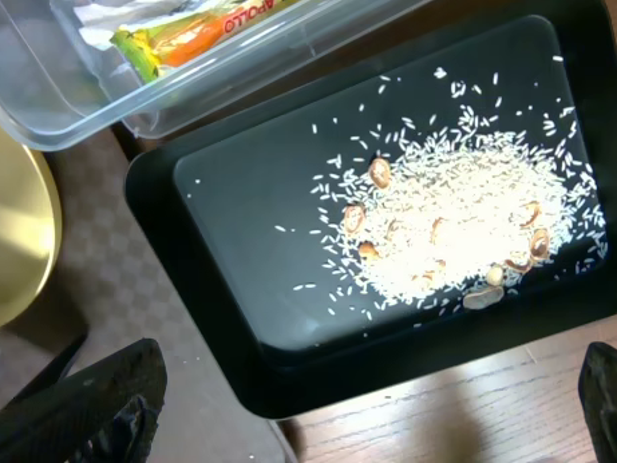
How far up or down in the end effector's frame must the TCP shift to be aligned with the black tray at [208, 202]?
Move 1.4 in down.
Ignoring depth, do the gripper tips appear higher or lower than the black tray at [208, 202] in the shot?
In the shot, the gripper tips appear lower than the black tray at [208, 202].
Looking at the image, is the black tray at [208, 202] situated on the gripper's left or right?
It's left for the black tray.
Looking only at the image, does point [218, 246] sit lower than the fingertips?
No.
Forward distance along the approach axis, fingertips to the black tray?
Something like 7.4 in.
